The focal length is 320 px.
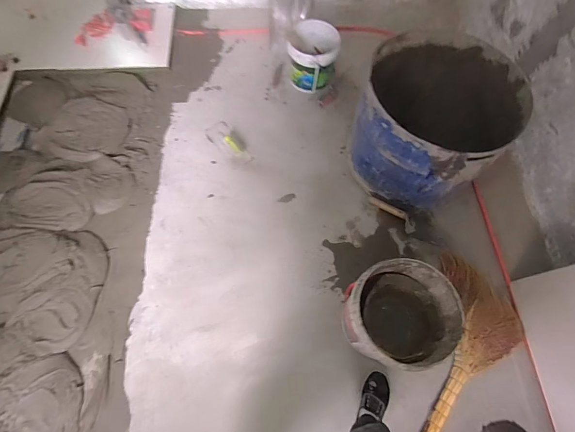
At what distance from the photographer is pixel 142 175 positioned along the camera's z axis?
4.693 ft

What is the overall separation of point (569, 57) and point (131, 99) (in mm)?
1791

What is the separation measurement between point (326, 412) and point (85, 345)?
34.80 inches

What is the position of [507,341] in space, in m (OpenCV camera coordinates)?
(0.776, 0.444, 1.144)

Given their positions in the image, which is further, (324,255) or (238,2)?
(238,2)

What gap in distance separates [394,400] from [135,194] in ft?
4.254

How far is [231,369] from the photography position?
3.795 ft

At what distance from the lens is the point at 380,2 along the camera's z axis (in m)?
1.754

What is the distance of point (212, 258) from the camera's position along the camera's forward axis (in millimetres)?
1308

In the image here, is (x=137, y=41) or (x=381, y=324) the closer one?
(x=381, y=324)

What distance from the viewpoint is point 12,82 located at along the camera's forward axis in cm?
152.6

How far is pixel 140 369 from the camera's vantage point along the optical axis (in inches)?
45.13

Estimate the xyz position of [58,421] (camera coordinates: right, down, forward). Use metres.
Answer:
(-0.749, 0.670, 1.060)

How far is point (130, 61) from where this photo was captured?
1621 millimetres

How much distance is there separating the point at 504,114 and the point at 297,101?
34.03 inches

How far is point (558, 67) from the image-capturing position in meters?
1.188

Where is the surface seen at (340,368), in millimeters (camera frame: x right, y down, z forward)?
(190, 547, 1163)

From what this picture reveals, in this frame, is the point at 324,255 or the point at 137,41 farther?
the point at 137,41

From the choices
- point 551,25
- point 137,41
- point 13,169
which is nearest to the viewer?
point 551,25

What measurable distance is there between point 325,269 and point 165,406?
2.434 ft

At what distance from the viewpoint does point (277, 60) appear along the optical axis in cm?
165.0

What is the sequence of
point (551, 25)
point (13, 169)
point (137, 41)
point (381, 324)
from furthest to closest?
point (137, 41) > point (13, 169) > point (551, 25) > point (381, 324)

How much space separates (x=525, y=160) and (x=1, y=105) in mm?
2326
